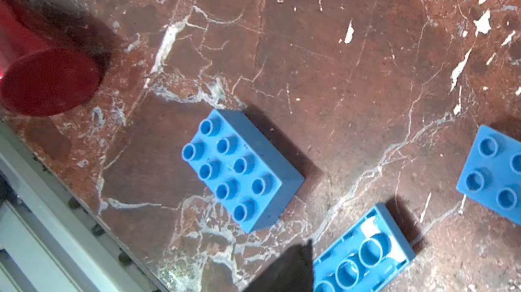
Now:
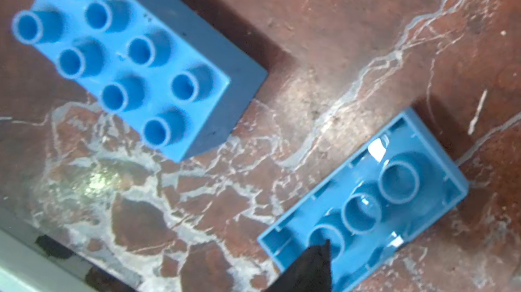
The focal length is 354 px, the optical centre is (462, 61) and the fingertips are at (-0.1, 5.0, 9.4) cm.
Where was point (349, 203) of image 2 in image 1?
[340, 266]
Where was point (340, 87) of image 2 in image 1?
[344, 189]
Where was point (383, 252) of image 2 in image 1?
out of view
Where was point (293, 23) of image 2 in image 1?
[322, 148]
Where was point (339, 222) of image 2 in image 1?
[334, 280]
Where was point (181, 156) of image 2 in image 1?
[249, 229]
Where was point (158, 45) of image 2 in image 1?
[249, 162]
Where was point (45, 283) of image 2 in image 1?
out of view
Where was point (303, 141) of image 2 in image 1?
[320, 224]
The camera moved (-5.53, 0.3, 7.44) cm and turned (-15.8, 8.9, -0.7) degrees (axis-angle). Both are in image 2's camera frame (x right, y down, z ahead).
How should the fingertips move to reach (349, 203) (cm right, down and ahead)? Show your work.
Match in image 1: (340, 266)
Lens distortion: small
Corrected for the turn = (340, 266) rotated by (15.8, -8.9, 0.7) degrees = (290, 158)
Disparity in x = 290 − 349 = -59 px
Pixels from centre = 290 − 462 = -172 px
Depth = (focal length × move right − pixels from centre × move ahead) / disparity = (354 × (-5.53) − (-172) × 7.44) / (-59) = (-1957.62 − (-1279.68)) / (-59) = -677.94 / (-59) = 11.5 cm
Right of the camera ≈ -3.7 cm
Down from the camera ≈ 4.3 cm
From the fingertips = (right, down, depth) − fingertips = (-3.7, 4.3, 11.5) − (-0.1, 5.0, 9.4) = (-3.6, -0.7, 2.1) cm
Would closing now pinch that exact spot? no
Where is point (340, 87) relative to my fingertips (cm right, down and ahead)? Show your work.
Match in image 1: (344, 189)
Lens distortion: small
Corrected for the turn = (344, 189) rotated by (15.8, -8.9, 0.7) degrees = (287, 89)
Disparity in x = 287 − 340 = -53 px
Pixels from centre = 287 − 462 = -175 px
Depth = (focal length × move right − pixels from centre × move ahead) / disparity = (354 × (-5.53) − (-175) × 7.44) / (-53) = (-1957.62 − (-1302)) / (-53) = -655.62 / (-53) = 12.4 cm
Right of the camera = (x − centre x) × depth / focal length = (340 − 462) × 12.4 / 354 = -4.3 cm
Down from the camera = (y − centre y) × depth / focal length = (87 − 61) × 12.4 / 354 = 0.9 cm
From the fingertips = (right, down, depth) − fingertips = (-4.3, 0.9, 12.4) − (-0.1, 5.0, 9.4) = (-4.2, -4.1, 3.0) cm
Would closing now pinch that exact spot? no
